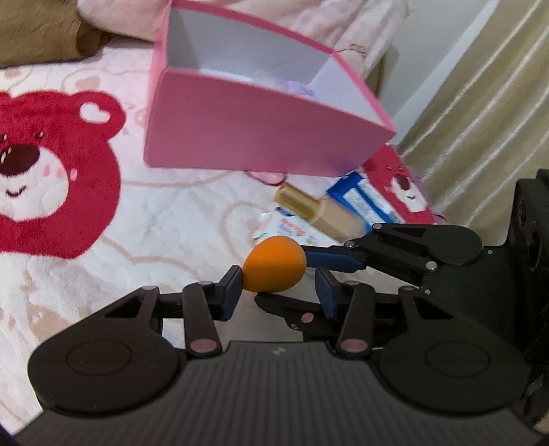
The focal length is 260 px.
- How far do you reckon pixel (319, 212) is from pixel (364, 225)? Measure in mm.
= 65
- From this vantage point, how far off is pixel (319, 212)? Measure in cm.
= 26.5
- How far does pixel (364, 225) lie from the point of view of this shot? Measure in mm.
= 290
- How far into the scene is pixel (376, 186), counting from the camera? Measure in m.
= 0.386
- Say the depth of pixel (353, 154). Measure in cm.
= 30.4
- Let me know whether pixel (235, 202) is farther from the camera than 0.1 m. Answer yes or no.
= Yes.
